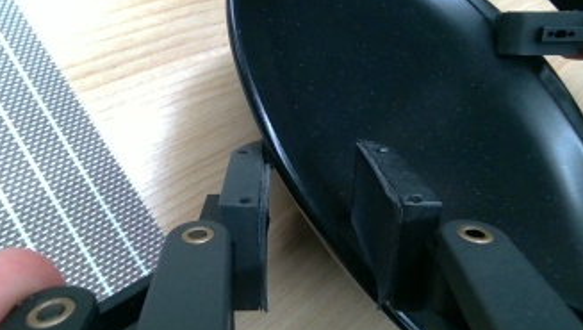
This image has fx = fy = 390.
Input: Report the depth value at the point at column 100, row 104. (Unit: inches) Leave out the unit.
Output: 6.1
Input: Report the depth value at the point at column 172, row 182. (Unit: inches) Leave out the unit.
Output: 6.1
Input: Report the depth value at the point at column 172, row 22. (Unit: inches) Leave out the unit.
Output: 7.4
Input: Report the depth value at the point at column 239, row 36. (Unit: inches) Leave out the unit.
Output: 4.5
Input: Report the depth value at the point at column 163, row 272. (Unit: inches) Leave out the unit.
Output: 2.4
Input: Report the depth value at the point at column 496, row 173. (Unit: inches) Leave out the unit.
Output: 8.0
